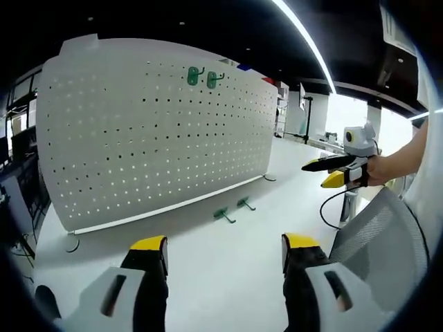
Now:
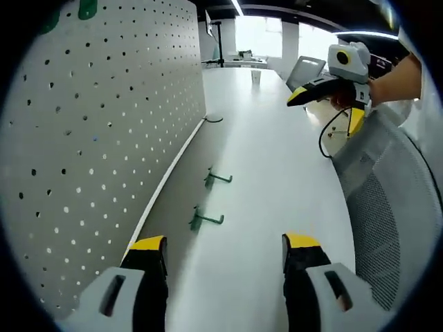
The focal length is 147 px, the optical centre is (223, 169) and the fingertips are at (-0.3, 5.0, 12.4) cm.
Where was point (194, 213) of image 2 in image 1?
[221, 210]
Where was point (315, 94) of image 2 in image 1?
[325, 165]
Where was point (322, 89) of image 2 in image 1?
[332, 163]
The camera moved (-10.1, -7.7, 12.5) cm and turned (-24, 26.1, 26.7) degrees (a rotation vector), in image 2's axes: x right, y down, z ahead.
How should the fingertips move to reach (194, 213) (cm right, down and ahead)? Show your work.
Match in image 1: (221, 210)
Lens distortion: small
Corrected for the turn = (221, 210) rotated by (24, -26.1, -26.7) degrees = (157, 162)
Parallax in y = 162 - 213 = -51 px
Pixels from centre = 162 - 169 = -7 px
Depth = (focal length * move down - pixels from centre * move ahead) / parallax = (147 * (-7.7) - (-7) * 12.5) / (-51) = (-1131.9 - (-87.5)) / (-51) = -1044.4 / (-51) = 20.5 cm
Right of the camera: about -4.1 cm
Down from the camera: about 6.5 cm
Offset = (right, down, depth) - fingertips = (-4.1, 6.5, 20.5) - (-0.3, 5.0, 12.4) = (-3.8, 1.5, 8.1) cm
Between the fingers? no
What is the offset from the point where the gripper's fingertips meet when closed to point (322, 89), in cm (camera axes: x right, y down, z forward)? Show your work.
Match in image 1: (332, 163)
Lens distortion: large, but it has little effect on this depth
Corrected for the turn = (332, 163) rotated by (24, -26.1, -26.7) degrees = (234, 71)
Parallax in x = 234 - 322 = -88 px
Pixels from centre = 234 - 223 = 11 px
Depth = (focal length * move right - pixels from centre * move ahead) / parallax = (147 * (-10.1) - 11 * 12.5) / (-88) = (-1484.7 - 137.5) / (-88) = -1622.2 / (-88) = 18.4 cm
Right of the camera: about 17.5 cm
Down from the camera: about -14.0 cm
Offset = (right, down, depth) - fingertips = (17.5, -14.0, 18.4) - (-0.3, 5.0, 12.4) = (17.8, -19.0, 6.0) cm
Between the fingers? no
